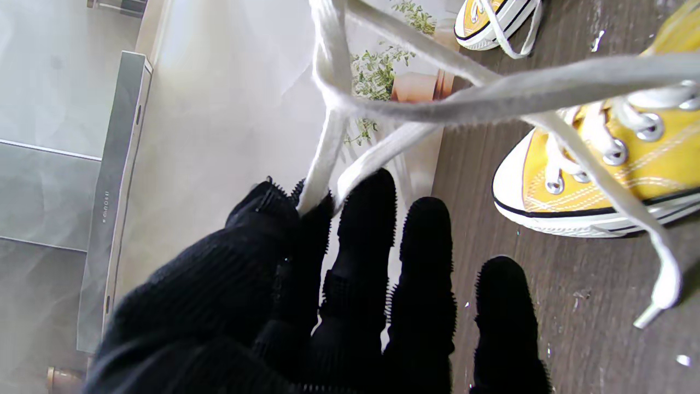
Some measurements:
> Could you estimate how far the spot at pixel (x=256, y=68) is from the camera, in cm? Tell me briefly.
The camera is separated from the spot at pixel (x=256, y=68) by 52.6 cm.
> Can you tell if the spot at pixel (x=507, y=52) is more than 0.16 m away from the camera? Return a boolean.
True
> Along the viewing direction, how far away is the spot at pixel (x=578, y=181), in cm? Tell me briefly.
The distance between the lens and the spot at pixel (x=578, y=181) is 14.2 cm.
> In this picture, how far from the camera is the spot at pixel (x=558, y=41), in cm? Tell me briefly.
Seen from the camera, the spot at pixel (x=558, y=41) lies at a depth of 24.2 cm.
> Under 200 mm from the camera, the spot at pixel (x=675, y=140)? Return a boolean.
True
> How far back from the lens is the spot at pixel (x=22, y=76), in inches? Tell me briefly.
The spot at pixel (x=22, y=76) has a depth from the camera of 19.8 in.
